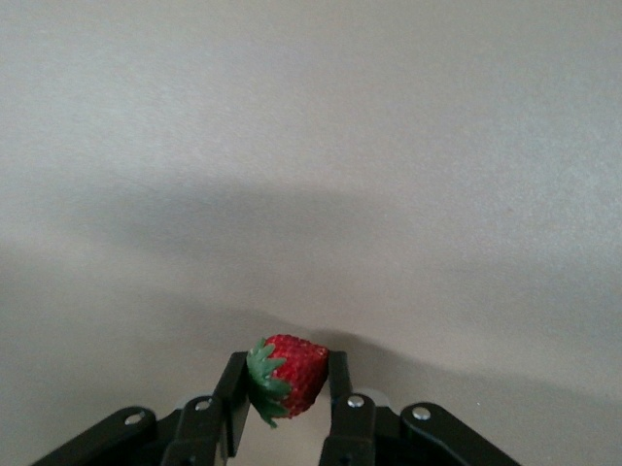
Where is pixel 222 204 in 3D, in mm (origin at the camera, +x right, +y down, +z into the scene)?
(-43, -14, 176)

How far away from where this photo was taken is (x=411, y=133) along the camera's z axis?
0.157 meters

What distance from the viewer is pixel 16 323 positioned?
0.202m

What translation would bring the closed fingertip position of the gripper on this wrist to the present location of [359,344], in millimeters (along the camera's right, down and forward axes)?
(31, -10, 6)

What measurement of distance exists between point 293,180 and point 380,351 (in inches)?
3.40

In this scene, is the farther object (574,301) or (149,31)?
(149,31)

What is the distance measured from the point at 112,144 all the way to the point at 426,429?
0.181m

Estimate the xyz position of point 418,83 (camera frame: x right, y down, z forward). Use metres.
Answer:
(0.043, -0.062, 0.155)

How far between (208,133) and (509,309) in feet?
0.504

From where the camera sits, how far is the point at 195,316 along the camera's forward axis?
18.3 centimetres

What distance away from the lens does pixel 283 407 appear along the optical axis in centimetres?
13.5

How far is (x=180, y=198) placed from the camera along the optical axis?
0.179 meters

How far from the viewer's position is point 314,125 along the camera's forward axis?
0.165 meters

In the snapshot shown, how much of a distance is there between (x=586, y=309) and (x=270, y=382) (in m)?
0.130

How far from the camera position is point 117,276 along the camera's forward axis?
18.9 centimetres

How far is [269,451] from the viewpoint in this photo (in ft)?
0.594

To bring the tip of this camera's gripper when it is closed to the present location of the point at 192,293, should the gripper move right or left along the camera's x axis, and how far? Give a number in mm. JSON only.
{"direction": "left", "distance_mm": 48}

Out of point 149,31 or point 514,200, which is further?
point 149,31

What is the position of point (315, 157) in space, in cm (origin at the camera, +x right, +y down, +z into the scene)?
(0.1, -3.4, 16.6)

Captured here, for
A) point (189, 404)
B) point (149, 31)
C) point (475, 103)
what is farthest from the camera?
point (149, 31)

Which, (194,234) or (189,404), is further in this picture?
(194,234)

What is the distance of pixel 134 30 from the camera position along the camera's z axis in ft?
0.578

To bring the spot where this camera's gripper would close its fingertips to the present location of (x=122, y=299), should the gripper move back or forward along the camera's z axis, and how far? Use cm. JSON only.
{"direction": "forward", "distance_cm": 2.6}

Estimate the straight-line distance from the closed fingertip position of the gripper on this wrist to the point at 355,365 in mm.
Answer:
30

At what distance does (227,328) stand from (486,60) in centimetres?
16.2

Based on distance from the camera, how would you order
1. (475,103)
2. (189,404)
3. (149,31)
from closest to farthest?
(189,404), (475,103), (149,31)

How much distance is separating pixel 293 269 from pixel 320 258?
1.4 cm
